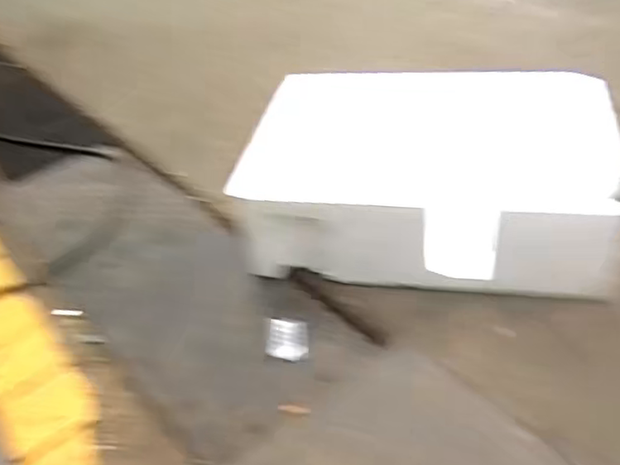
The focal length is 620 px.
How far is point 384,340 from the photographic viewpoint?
118.6 cm

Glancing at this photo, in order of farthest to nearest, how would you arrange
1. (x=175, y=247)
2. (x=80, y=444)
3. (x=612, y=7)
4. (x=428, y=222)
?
1. (x=612, y=7)
2. (x=175, y=247)
3. (x=428, y=222)
4. (x=80, y=444)

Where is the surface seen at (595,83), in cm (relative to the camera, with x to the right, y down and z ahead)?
(65.7, -34.2, 139.4)

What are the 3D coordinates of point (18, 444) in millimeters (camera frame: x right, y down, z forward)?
(-506, 369, 1093)

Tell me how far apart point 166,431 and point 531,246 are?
74.8cm

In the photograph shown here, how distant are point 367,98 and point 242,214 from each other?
45.3 centimetres

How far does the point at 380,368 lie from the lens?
1.06 meters

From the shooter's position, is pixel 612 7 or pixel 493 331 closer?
pixel 493 331

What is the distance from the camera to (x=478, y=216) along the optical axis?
3.757ft

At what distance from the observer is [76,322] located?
1.36 metres

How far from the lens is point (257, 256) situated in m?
1.29

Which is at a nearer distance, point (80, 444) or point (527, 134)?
point (80, 444)

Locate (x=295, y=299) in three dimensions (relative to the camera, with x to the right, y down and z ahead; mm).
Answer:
(-30, 138, 1263)

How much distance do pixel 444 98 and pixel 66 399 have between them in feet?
3.49

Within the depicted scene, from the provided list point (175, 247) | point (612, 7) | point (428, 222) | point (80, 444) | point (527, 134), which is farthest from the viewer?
point (612, 7)

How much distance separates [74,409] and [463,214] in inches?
32.99

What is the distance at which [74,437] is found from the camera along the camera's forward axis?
107.3cm

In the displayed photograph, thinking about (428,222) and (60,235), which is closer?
(428,222)

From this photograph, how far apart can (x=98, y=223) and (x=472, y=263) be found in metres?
0.92

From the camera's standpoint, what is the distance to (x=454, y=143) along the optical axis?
4.415 feet

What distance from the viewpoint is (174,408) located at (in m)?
1.15

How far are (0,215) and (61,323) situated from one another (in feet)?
1.37

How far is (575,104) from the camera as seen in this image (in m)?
1.35
